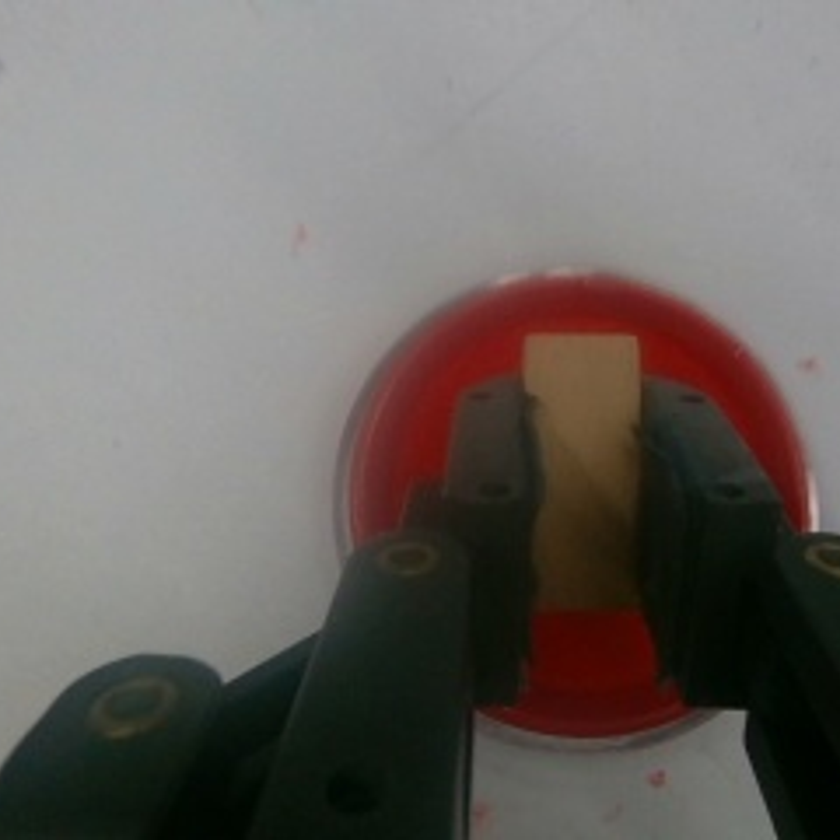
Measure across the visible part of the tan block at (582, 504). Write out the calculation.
Real size ≈ 3.6 cm
Edge pixels: (582, 334), (582, 610)
Apparent size = 610 - 334 = 276 px
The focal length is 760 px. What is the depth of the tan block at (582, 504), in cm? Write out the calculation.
Distance = focal length × real size / apparent size = 760 × 3.6 / 276 = 9.9 cm
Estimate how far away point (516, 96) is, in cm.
15.7
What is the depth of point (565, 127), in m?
0.156
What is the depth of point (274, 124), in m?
0.151
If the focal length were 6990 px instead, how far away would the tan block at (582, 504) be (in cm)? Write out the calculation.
Distance = focal length × real size / apparent size = 6990 × 3.6 / 276 = 91.2 cm
